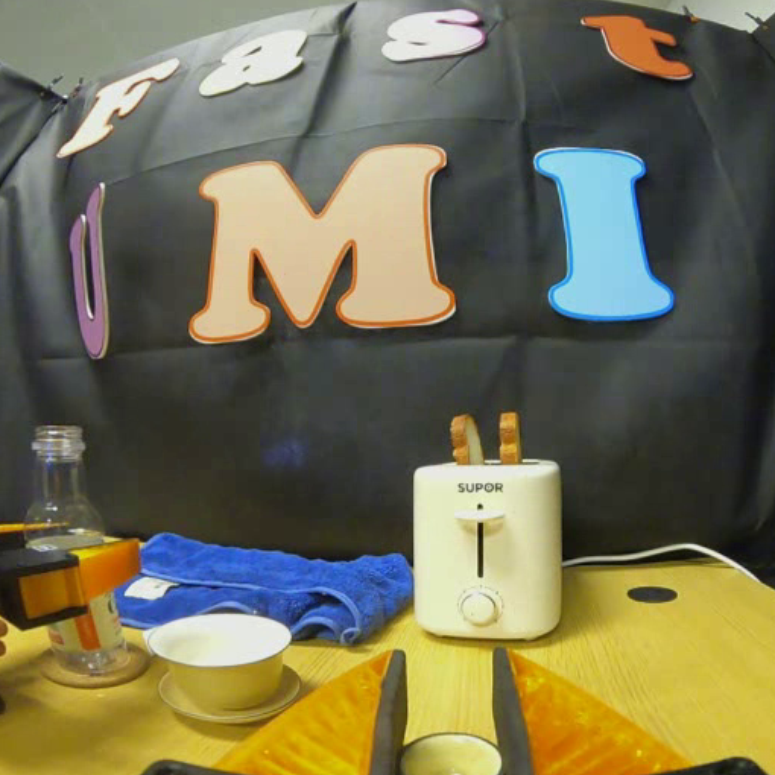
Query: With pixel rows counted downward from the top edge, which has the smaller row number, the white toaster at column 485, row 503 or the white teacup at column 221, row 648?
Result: the white toaster
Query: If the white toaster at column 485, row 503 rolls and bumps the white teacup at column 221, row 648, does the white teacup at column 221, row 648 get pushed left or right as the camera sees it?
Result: left
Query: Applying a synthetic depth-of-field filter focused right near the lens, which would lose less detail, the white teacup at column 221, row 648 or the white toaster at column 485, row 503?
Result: the white teacup
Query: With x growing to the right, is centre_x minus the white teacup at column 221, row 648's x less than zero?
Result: no
